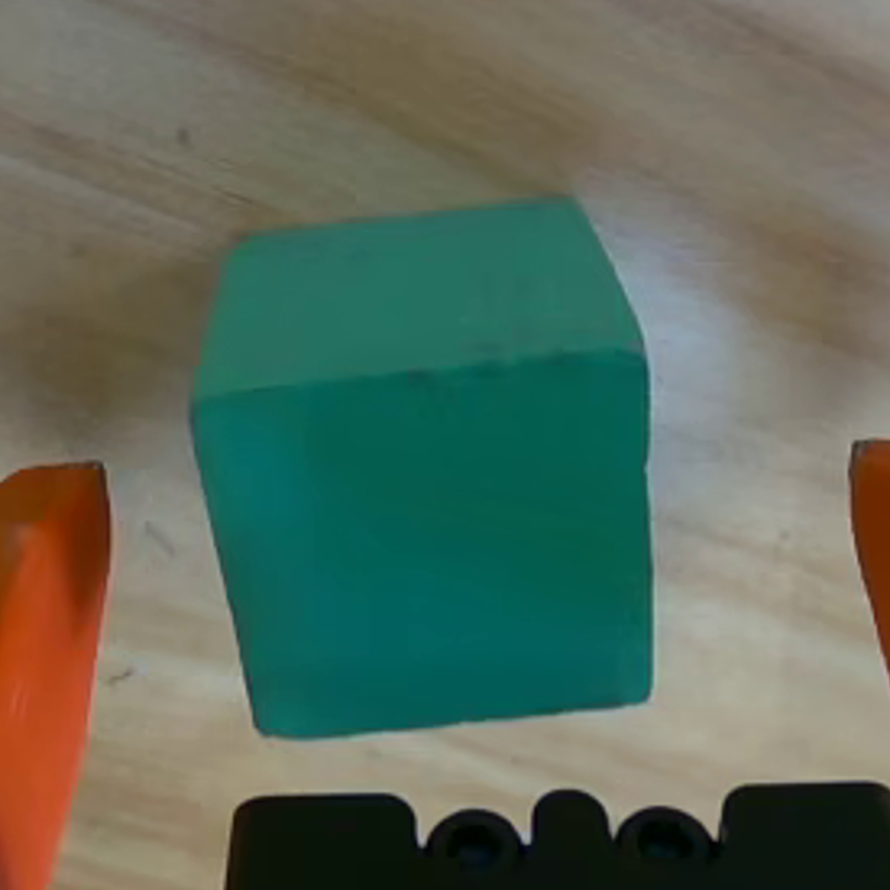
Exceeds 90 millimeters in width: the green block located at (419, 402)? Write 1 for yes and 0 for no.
0
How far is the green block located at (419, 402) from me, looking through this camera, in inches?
4.4 inches
